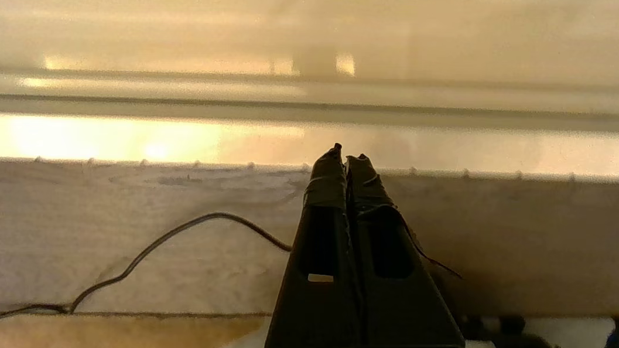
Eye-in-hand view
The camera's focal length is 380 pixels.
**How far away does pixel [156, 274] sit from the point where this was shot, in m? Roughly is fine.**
0.61 meters

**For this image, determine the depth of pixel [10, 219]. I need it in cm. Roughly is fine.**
59 centimeters

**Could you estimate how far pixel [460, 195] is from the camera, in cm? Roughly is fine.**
56 centimeters

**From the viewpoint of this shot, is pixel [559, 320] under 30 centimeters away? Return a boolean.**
false

